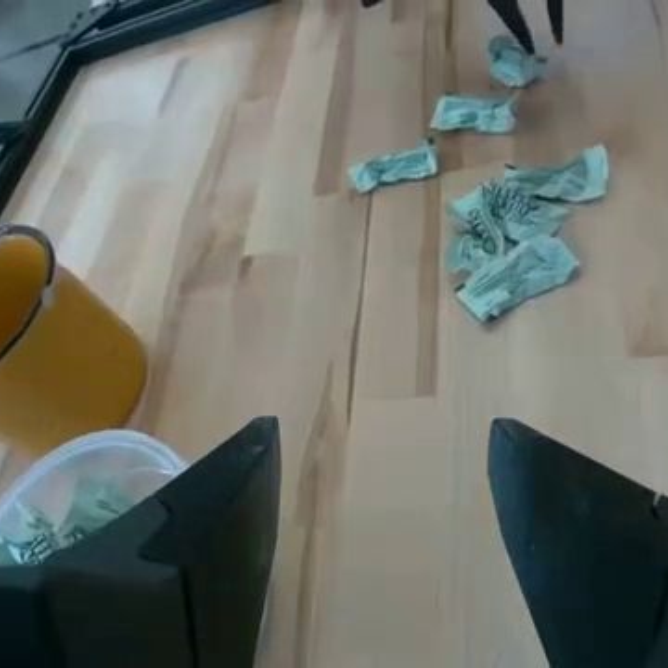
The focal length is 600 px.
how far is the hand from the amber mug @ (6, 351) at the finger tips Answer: around 23.4cm
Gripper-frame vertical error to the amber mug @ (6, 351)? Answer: down by 4.5cm
